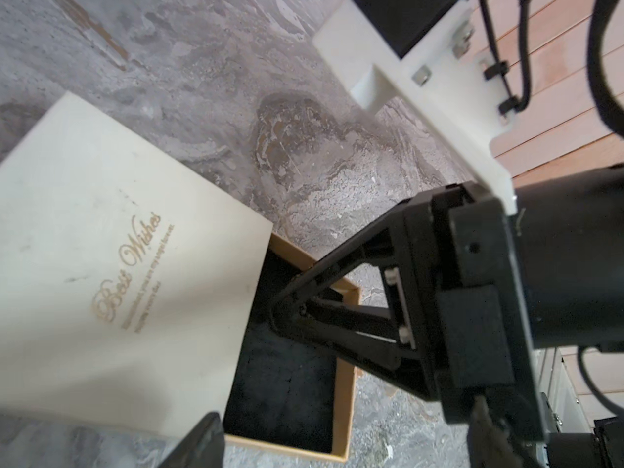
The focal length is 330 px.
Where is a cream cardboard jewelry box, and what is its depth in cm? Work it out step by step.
Position in the image: (69, 307)
Opposite edges: (36, 415), (115, 121)
Span in pixels = sqrt((115 - 36)^2 + (415 - 121)^2) = 304 px
Physical span: about 9.2 cm
Distance from the camera = focal length * physical span / span in pixels = 330 * 9.2 / 304 = 10.0 cm
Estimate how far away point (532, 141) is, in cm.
62.8
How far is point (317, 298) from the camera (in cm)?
15.6
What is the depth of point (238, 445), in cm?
13.5
